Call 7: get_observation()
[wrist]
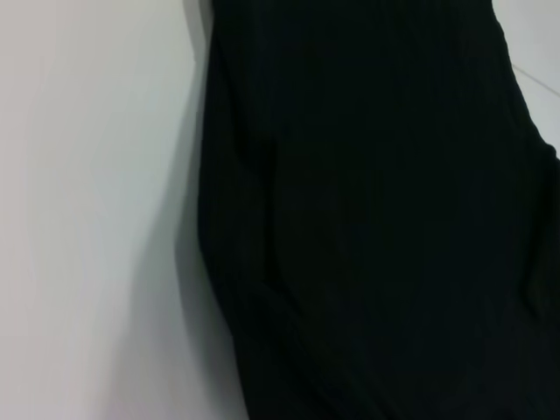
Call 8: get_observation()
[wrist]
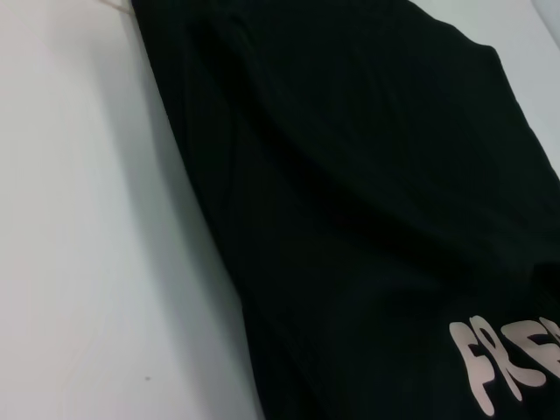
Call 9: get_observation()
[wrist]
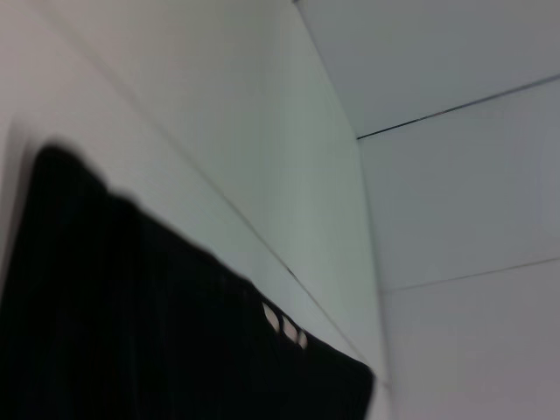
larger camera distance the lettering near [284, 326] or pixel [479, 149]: Pixel [479, 149].
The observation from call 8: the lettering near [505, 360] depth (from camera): 302 mm.
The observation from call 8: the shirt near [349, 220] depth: 289 mm.
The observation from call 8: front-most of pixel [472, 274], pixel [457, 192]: Pixel [472, 274].
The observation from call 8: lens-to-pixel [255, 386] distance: 209 mm.
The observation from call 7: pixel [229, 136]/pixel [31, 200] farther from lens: Pixel [229, 136].
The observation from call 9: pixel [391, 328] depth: 933 mm.
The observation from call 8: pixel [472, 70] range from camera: 511 mm.
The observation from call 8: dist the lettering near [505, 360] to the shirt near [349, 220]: 120 mm.
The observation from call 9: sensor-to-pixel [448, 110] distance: 1085 mm.
